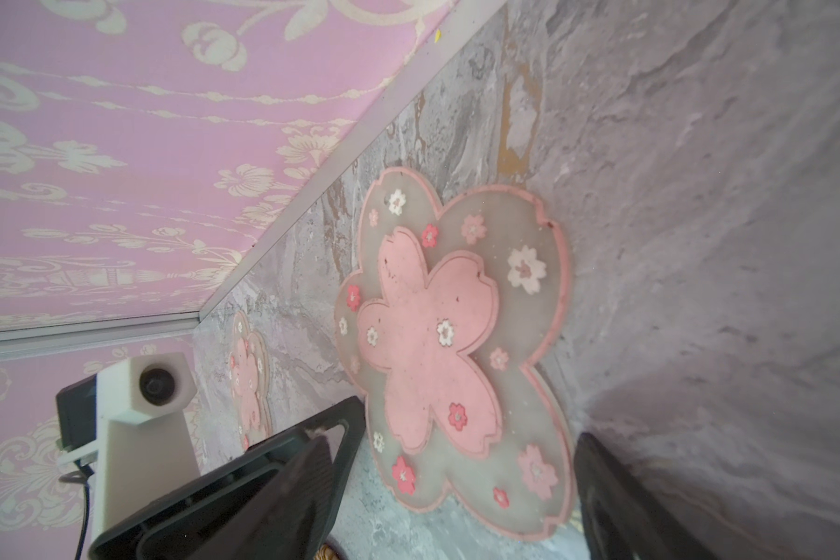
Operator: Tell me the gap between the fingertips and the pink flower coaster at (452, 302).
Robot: 5.4 centimetres.
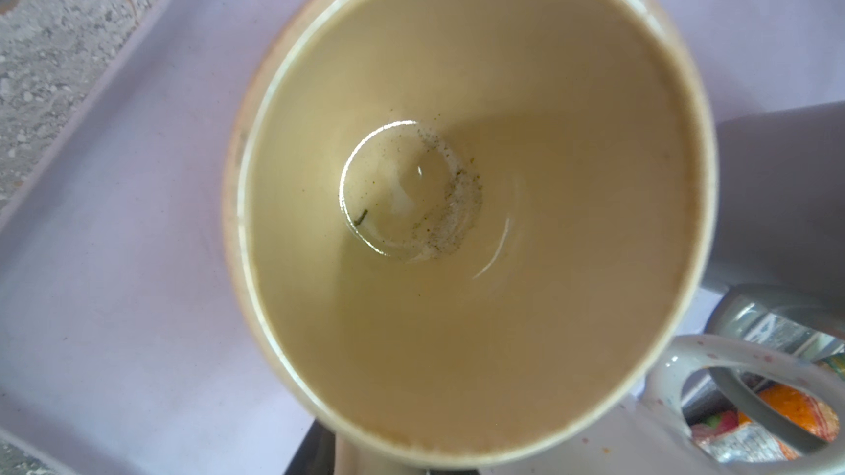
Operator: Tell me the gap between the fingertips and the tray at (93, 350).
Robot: 12.9 centimetres.
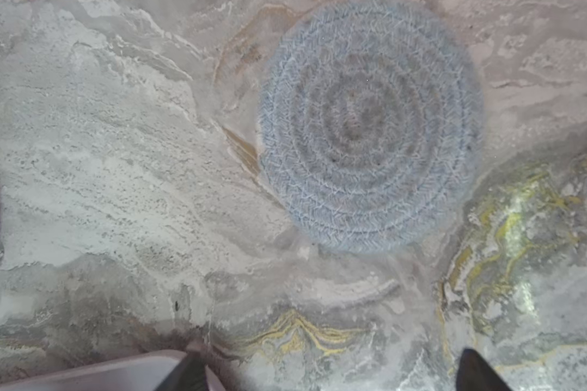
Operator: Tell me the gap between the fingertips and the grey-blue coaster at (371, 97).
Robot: 11.0 centimetres.
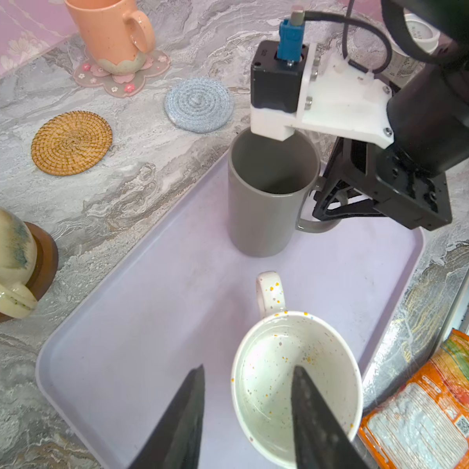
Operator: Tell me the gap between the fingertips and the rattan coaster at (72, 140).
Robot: 40.8 centimetres.
